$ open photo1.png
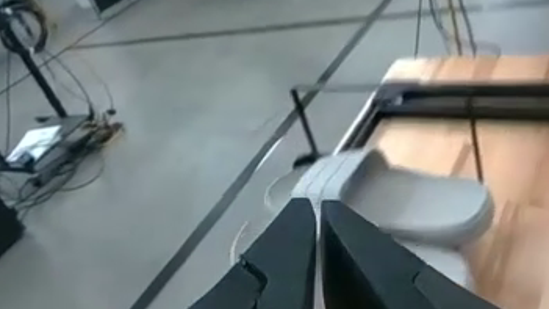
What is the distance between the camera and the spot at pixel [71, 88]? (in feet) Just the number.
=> 13.7
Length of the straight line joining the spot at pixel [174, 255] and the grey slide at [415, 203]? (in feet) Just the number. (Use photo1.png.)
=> 6.3
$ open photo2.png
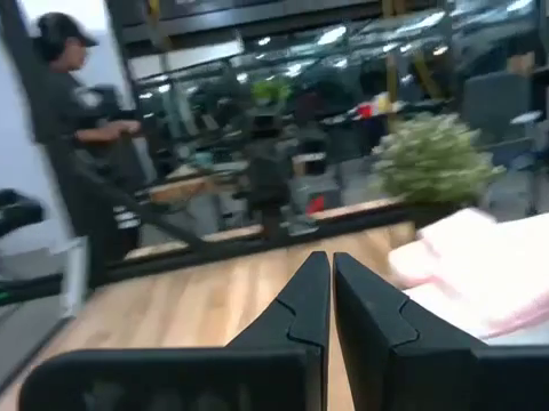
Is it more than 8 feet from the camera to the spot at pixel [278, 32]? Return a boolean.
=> true
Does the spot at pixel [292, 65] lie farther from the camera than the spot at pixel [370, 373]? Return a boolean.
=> true
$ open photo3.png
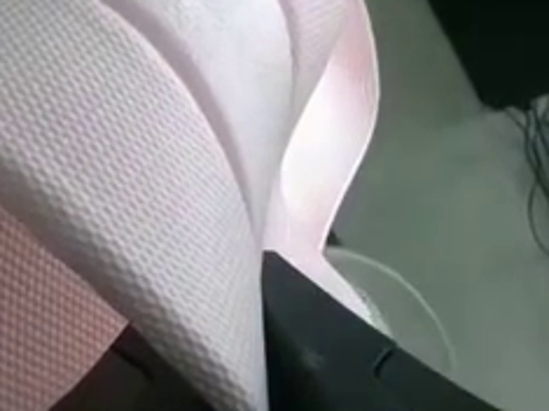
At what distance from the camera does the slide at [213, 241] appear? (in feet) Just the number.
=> 0.3
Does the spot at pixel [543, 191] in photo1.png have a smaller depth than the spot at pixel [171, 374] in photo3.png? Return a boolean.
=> false
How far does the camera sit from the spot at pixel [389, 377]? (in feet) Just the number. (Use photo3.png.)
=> 0.2
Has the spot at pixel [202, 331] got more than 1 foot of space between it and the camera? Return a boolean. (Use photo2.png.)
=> true
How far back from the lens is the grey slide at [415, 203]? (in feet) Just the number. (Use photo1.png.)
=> 1.7
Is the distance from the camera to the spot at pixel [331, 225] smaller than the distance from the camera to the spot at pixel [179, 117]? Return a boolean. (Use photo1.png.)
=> true
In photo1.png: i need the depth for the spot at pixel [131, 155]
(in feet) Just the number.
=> 10.4
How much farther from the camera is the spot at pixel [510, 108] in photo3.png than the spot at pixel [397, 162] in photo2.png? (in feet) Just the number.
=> 7.8
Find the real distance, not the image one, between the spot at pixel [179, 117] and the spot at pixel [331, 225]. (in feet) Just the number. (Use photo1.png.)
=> 11.0
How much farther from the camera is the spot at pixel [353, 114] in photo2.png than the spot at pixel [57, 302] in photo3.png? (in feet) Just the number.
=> 16.6
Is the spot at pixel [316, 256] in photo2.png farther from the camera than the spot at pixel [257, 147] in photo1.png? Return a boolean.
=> false
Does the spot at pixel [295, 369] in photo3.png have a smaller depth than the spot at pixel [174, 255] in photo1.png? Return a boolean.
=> true
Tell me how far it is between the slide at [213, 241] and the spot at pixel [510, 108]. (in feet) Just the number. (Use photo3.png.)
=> 10.0
